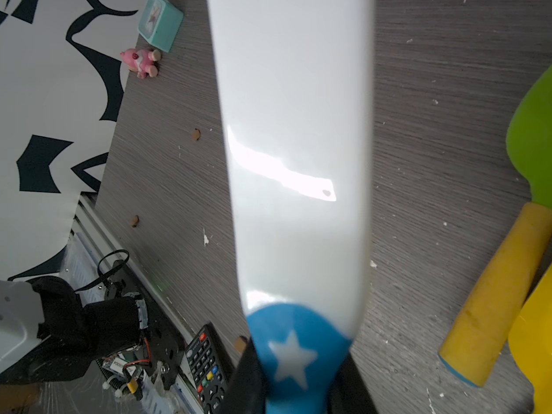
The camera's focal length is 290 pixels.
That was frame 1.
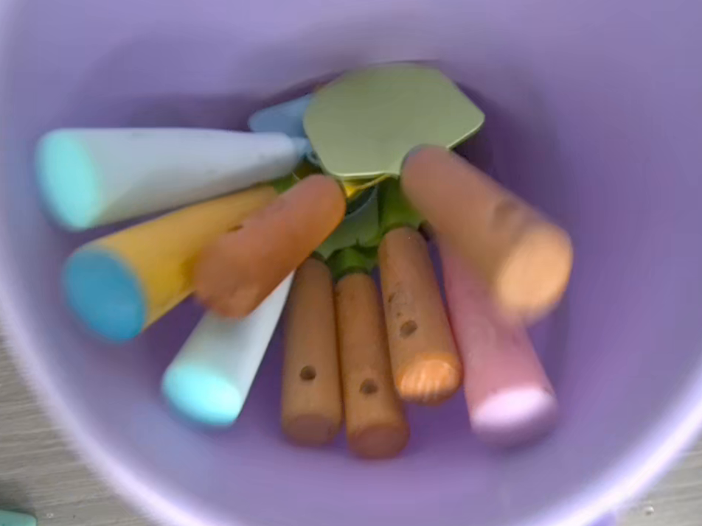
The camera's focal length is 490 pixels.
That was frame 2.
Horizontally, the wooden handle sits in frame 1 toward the right.
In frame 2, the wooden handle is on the left.
